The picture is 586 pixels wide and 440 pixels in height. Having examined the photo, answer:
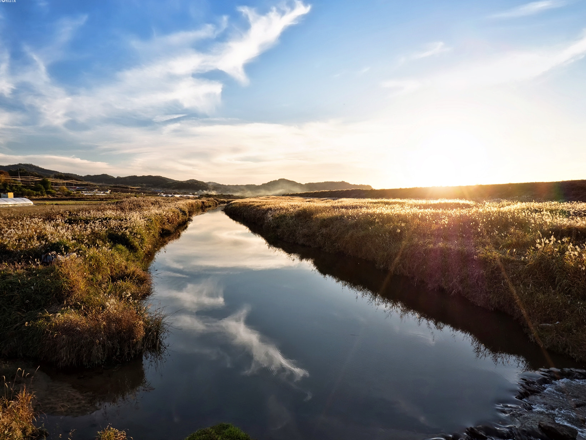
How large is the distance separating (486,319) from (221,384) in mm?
8622

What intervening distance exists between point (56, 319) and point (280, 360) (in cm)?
541

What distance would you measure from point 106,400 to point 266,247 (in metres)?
16.6

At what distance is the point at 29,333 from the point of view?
271 inches

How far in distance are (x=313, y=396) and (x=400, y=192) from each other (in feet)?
236

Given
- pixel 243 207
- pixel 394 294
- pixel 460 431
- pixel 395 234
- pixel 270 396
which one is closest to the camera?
pixel 460 431

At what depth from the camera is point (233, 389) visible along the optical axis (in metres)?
6.14

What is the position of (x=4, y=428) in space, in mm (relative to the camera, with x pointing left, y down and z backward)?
(4182, 3035, -4290)

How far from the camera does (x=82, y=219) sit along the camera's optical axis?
1742 cm

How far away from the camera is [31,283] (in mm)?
8172

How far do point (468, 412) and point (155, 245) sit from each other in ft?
65.8

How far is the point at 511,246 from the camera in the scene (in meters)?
11.9

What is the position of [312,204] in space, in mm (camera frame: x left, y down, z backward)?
(-2622, -1989, -37475)

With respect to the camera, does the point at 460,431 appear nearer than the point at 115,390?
Yes

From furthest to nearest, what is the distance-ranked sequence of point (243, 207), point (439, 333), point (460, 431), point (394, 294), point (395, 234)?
point (243, 207), point (395, 234), point (394, 294), point (439, 333), point (460, 431)

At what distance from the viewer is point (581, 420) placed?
16.4ft

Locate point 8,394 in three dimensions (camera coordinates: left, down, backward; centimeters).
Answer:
(530, 326, -549)

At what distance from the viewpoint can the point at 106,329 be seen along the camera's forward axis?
7.03m

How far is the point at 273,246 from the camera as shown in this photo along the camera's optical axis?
22.4m

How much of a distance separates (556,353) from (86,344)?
11.7 meters

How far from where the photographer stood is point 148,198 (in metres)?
53.0

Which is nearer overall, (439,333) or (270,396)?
(270,396)

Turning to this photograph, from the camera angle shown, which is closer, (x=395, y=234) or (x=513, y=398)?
(x=513, y=398)
